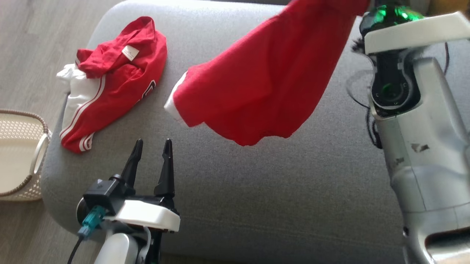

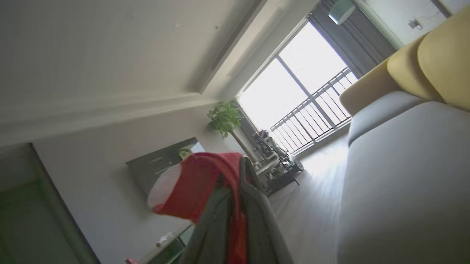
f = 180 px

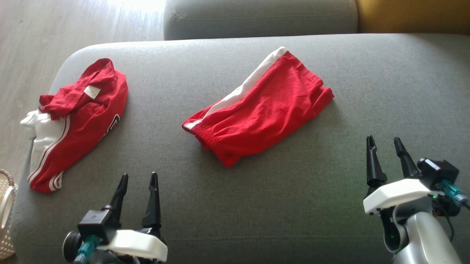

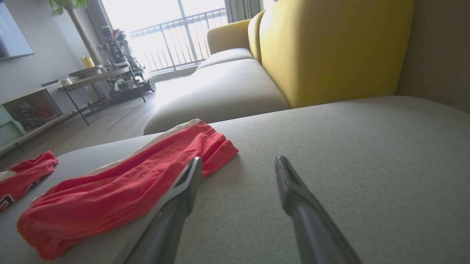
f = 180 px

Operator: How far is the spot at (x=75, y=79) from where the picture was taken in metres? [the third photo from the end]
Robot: Maybe 1.88 m.
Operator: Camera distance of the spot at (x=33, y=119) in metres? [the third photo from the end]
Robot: 1.77 m.
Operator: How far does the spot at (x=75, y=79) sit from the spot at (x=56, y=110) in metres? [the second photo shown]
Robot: About 0.41 m, straight-line.
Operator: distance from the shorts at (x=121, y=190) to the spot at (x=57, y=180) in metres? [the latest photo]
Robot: Best guess: 0.27 m.
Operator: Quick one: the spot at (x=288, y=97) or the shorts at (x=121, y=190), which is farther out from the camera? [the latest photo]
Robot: The spot at (x=288, y=97) is more distant.
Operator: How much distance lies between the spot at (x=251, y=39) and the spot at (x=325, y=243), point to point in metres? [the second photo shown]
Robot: Roughly 2.84 m in a straight line.
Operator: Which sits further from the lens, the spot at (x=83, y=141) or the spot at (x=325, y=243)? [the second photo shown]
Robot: The spot at (x=83, y=141) is more distant.
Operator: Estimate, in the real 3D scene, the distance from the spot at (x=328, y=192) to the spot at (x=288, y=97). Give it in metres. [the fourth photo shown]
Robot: I'd say 0.48 m.
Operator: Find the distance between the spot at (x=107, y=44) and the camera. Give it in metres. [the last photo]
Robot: Approximately 2.30 m.
